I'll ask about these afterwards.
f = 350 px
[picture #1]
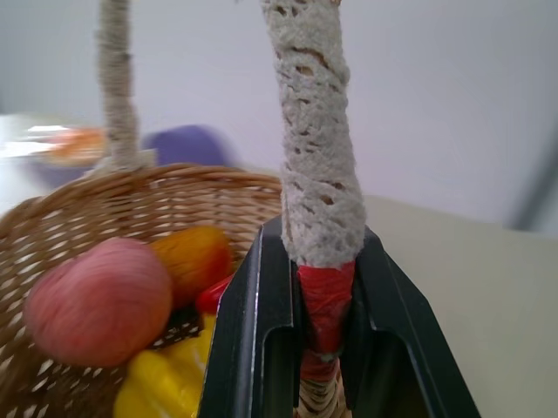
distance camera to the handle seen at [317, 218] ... 2.4 inches
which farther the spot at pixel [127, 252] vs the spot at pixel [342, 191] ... the spot at pixel [127, 252]
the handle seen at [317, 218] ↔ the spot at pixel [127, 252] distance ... 6.1 inches
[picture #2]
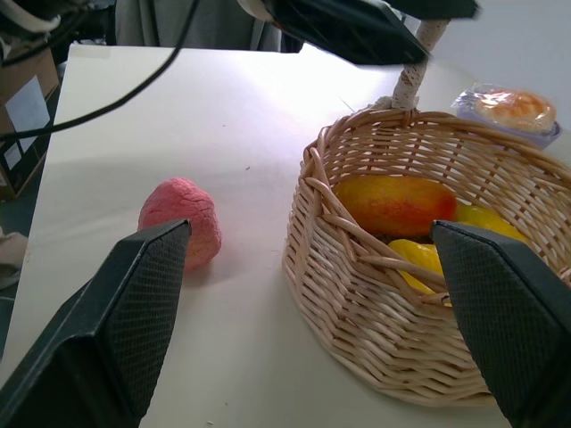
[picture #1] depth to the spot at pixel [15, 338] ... 7.0 inches
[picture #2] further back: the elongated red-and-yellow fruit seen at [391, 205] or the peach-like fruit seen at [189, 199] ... the elongated red-and-yellow fruit
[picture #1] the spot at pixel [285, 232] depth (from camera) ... 2.6 inches
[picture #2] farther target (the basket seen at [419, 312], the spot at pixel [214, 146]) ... the spot at pixel [214, 146]
